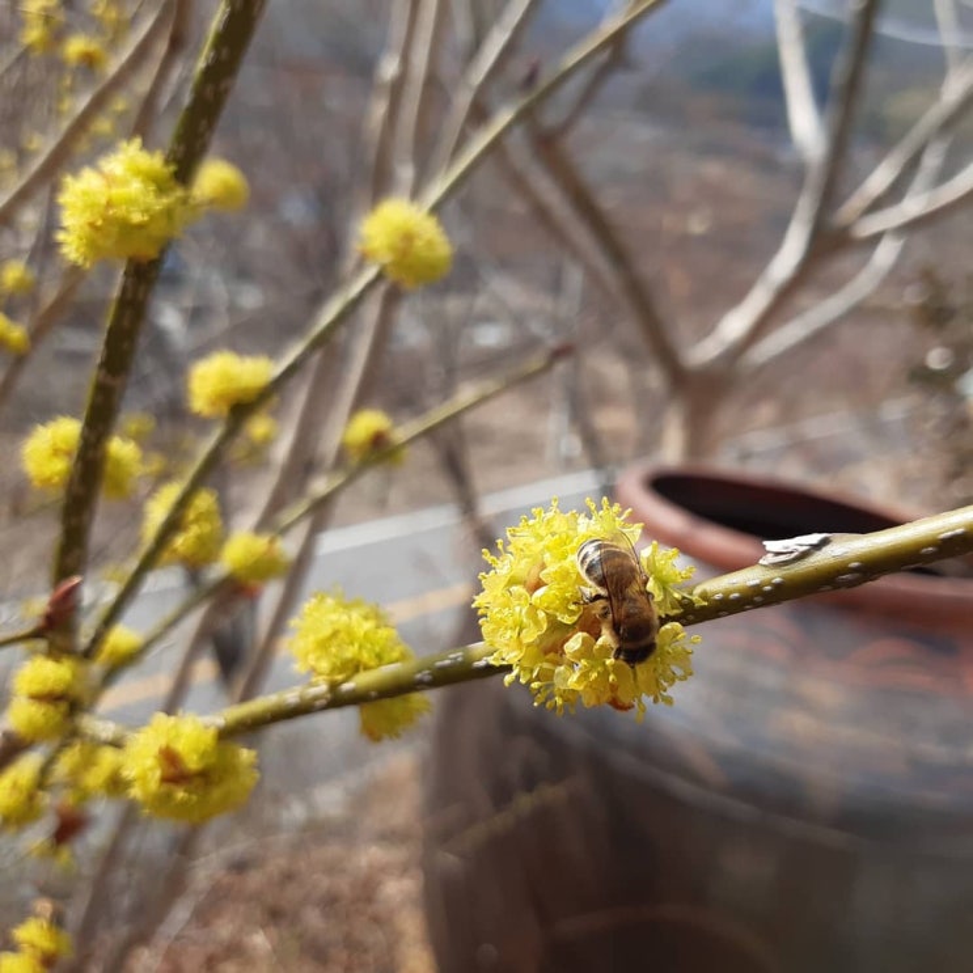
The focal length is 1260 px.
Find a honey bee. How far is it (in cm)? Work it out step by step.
Pixel: (620, 596)
Opposite edges: (599, 537), (643, 661)
Size in pixels = sqrt((643 - 599)**2 + (661 - 537)**2) = 132 px
Real size ~ 1.3 cm
Depth = focal length * real size / size in pixels = 1260 * 1.3 / 132 = 12.4 cm
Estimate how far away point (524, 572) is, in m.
0.13
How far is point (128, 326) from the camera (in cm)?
16.2
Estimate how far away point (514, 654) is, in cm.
12.2
